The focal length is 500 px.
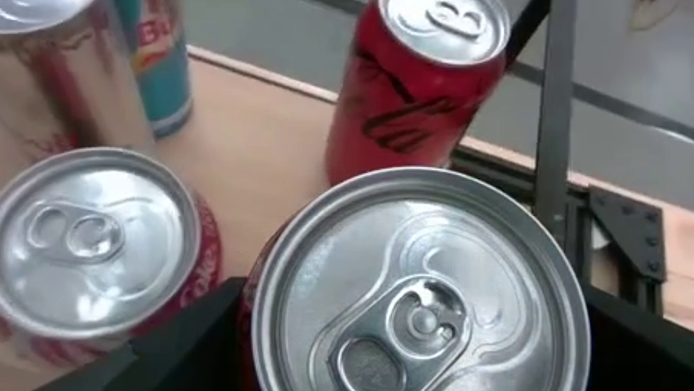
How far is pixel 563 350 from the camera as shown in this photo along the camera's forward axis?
0.259 feet

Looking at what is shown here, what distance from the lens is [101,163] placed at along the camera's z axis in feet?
0.470

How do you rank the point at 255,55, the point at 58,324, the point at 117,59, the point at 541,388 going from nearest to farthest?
the point at 541,388 → the point at 58,324 → the point at 117,59 → the point at 255,55

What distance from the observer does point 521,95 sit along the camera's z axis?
160.0cm

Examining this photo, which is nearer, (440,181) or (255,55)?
(440,181)

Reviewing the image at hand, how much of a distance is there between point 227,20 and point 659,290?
4.718 ft

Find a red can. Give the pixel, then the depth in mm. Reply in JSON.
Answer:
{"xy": [414, 331], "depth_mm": 76}

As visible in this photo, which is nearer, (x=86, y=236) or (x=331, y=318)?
(x=331, y=318)

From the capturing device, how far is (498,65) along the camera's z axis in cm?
19.8

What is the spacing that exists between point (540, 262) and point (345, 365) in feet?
0.124

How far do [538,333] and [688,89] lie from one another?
6.949 feet

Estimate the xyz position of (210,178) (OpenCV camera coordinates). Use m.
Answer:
(-0.076, -0.009, 0.283)

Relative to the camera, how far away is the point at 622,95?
5.544ft

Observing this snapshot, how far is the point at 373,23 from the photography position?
199 mm

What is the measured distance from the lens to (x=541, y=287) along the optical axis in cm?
8.3

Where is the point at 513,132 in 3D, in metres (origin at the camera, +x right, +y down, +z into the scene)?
(0.513, -0.192, 1.523)

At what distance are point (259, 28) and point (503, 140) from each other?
0.806m

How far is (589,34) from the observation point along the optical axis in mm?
1807
